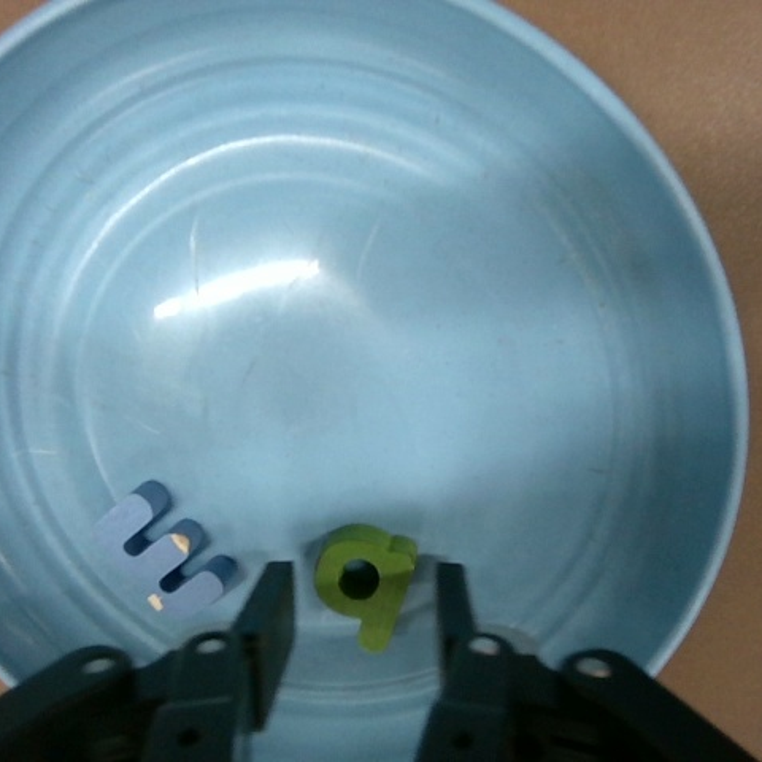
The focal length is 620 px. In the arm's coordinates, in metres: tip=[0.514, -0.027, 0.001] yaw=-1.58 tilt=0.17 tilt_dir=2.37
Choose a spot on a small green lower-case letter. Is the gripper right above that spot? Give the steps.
Small green lower-case letter: at (365, 562)
Spot straight below the gripper: (361, 620)
Offset right in the image ≈ 0.002 m
Offset up in the image ≈ 0.017 m
Image right, in the arm's axes = (cos(yaw), sin(yaw)) = (cos(-1.58), sin(-1.58)) = (-0.009, -1.000)
Image up, in the arm's axes = (-sin(yaw), cos(yaw)) = (1.000, -0.009)
Move = offset right · image right + offset up · image up = 0.002 · (-0.009, -1.000) + 0.017 · (1.000, -0.009) = (0.017, -0.002) m
Goal = tip + move = (0.514, -0.027) + (0.017, -0.002) = (0.531, -0.029) m
Length of the move = √(0.017² + (-0.002)²) = 0.017 m
Lined up (within 0.02 m)? 0.017 < 0.02, so yes
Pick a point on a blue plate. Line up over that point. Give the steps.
Blue plate: at (323, 265)
Spot straight below the gripper: (361, 620)
Offset right in the image ≈ -0.006 m
Offset up in the image ≈ 0.093 m
Image right, in the arm's axes = (cos(yaw), sin(yaw)) = (cos(-1.58), sin(-1.58)) = (-0.009, -1.000)
Image up, in the arm's axes = (-sin(yaw), cos(yaw)) = (1.000, -0.009)
Move = offset right · image right + offset up · image up = -0.006 · (-0.009, -1.000) + 0.093 · (1.000, -0.009) = (0.093, 0.005) m
Goal = tip + move = (0.514, -0.027) + (0.093, 0.005) = (0.607, -0.022) m
Length of the move = √(0.093² + 0.005²) = 0.093 m
Lined up already (within 0.02 m)? 0.093 ≥ 0.02, so no
